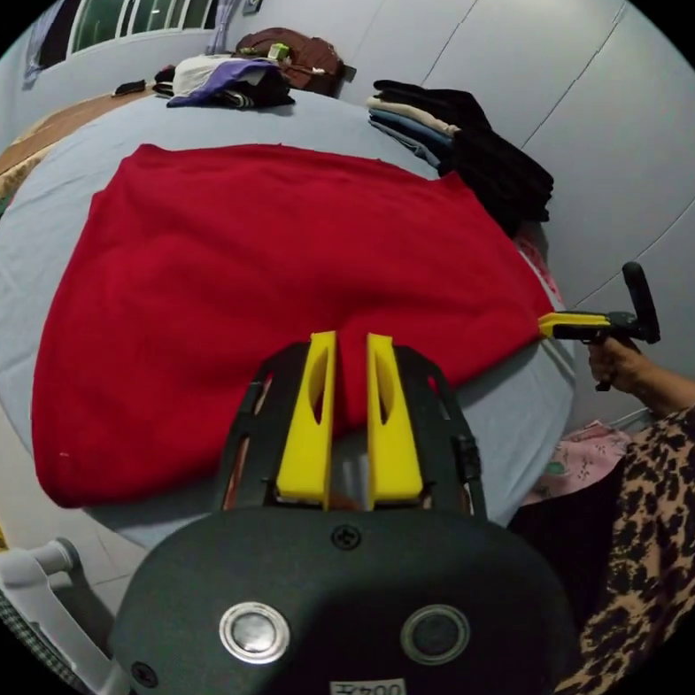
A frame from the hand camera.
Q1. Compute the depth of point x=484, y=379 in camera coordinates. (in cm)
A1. Approx. 26.6 cm.

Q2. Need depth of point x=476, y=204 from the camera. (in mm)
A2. Approx. 464 mm.

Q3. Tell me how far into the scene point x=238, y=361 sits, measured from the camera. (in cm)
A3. Approx. 15.2 cm.

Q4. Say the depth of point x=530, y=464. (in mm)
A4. Approx. 243 mm.

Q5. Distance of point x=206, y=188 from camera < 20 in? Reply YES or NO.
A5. YES.

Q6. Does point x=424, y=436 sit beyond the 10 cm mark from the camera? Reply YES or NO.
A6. NO.

